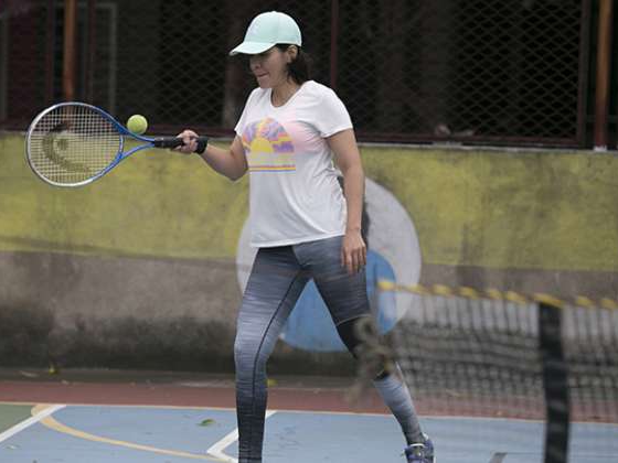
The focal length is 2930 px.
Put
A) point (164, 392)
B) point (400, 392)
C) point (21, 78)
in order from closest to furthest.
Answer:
1. point (400, 392)
2. point (164, 392)
3. point (21, 78)

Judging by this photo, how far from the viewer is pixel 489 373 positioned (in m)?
7.31

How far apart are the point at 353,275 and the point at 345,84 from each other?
9.69 metres

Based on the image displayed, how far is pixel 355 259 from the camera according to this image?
1185 centimetres

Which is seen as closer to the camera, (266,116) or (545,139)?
(266,116)

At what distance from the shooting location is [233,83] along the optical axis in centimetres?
2259

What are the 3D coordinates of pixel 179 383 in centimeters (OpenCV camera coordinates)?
(-83, 98, 1887)

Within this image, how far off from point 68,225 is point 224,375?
1.43 meters

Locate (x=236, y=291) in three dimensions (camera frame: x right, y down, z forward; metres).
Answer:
(-0.48, 0.40, 19.28)

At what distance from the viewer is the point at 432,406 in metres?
7.84

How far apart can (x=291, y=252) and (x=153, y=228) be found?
289 inches

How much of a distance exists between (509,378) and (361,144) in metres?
12.0

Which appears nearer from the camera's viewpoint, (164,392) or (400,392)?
(400,392)

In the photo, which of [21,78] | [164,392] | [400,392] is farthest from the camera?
[21,78]

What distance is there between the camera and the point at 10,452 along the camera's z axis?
46.0 ft

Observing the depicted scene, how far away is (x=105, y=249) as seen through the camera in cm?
1935

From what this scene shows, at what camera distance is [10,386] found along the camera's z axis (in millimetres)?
18266

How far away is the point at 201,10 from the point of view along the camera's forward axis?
22962 mm

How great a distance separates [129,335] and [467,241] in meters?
2.33

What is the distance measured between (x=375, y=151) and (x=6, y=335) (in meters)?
2.76

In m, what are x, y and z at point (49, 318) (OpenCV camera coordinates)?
(-1.73, 0.58, 19.45)

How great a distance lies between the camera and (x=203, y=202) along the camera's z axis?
63.2 ft

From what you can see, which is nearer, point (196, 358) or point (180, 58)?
point (196, 358)
